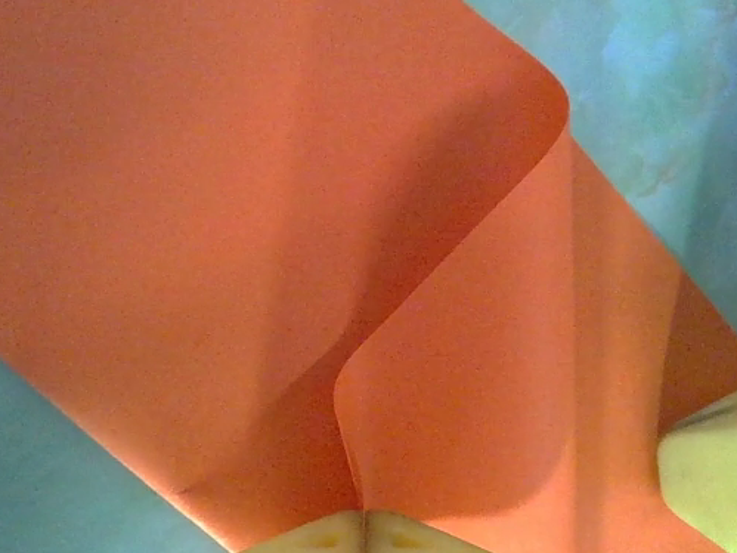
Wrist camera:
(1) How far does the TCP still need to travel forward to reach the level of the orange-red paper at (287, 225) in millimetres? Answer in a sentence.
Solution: Depth-wise, along the approach, the orange-red paper lies in front of the fingers by 24 mm.
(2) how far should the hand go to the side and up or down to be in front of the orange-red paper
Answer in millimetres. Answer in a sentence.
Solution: For the TCP to aim directly at the orange-red paper, the required in-plane correction is 13 mm left and 40 mm up.
